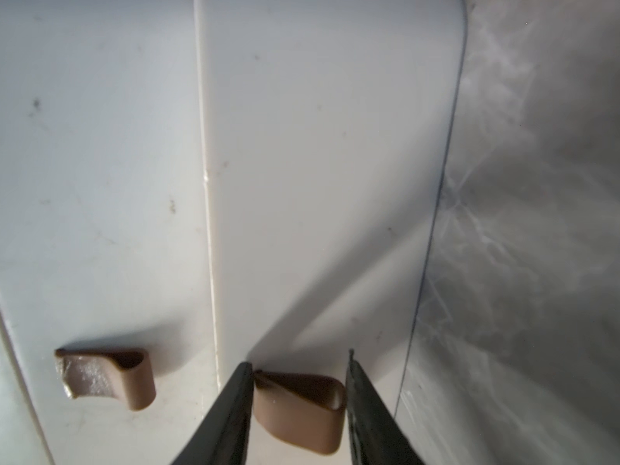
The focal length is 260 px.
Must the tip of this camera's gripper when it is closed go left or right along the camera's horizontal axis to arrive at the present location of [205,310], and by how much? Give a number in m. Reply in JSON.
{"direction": "left", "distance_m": 0.033}

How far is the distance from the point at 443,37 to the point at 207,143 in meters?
0.072

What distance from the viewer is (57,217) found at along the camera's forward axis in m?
0.071

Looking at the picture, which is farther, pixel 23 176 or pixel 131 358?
pixel 131 358

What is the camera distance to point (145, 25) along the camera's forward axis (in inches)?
2.42

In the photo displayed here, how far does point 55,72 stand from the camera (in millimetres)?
61

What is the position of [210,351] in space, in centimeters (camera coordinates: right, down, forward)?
(-3.7, 4.1, 9.6)

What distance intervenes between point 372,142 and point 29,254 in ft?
0.352

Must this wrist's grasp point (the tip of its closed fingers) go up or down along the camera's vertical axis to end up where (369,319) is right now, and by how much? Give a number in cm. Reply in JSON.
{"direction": "up", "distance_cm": 1.9}

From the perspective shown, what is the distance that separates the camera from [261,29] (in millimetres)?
64

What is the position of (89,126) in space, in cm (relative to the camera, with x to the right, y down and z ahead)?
(-5.9, -2.6, 6.6)

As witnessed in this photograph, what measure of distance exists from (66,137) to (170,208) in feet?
0.100

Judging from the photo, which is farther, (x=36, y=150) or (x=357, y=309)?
(x=357, y=309)

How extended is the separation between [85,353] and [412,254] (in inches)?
4.68

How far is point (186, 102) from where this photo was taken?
68mm

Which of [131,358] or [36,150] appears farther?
[131,358]

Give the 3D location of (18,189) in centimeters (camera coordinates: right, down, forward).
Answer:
(-8.1, -1.1, 6.7)

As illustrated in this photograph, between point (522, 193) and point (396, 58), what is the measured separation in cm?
4.6

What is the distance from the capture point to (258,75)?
6.7 centimetres

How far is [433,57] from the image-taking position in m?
0.075

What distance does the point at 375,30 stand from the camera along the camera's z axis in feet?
0.226

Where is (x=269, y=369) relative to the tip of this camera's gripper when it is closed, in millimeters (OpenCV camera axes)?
(-11, 0, 4)

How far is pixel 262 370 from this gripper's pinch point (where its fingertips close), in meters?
0.014

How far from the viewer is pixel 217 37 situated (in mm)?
63

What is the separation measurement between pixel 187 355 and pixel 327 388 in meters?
0.054
